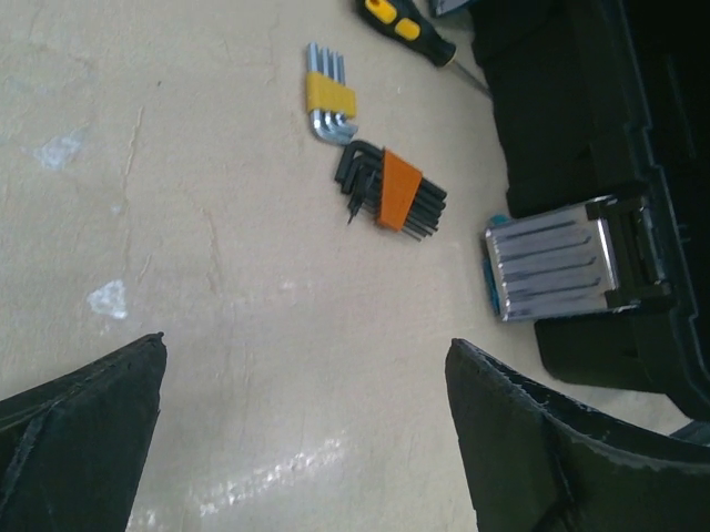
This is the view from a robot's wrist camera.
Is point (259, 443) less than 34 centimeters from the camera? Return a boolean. True
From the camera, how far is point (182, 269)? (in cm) 22 centimeters.
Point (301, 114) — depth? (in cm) 28 centimeters.
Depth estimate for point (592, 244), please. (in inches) 11 inches.
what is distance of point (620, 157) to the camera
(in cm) 26 centimeters.
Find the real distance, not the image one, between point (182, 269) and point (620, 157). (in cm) 24 centimeters.
